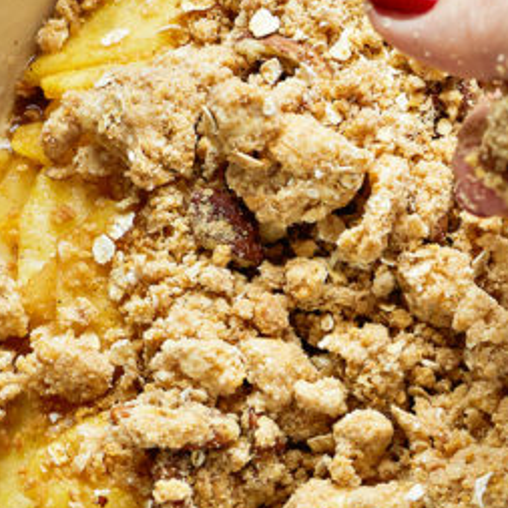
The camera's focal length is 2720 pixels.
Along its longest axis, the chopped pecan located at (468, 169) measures 21 millimeters.
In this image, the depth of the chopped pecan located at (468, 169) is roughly 481 millimeters.
